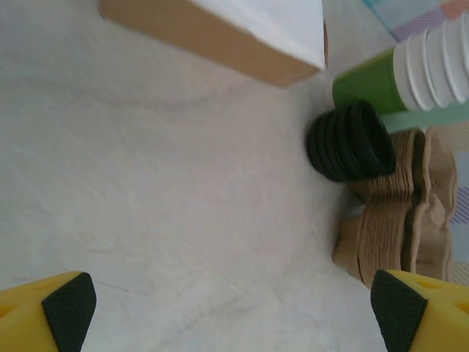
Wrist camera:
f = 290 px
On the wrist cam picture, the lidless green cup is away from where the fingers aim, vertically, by 2.5 cm up.
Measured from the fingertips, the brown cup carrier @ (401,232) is 27.2 cm away.
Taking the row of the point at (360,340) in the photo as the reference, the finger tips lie above it.
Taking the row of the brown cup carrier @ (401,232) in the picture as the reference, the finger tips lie below it.
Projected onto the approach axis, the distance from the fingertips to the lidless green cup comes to 28.1 cm.
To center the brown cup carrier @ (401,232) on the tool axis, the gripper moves 17.8 cm right and 11.0 cm down.
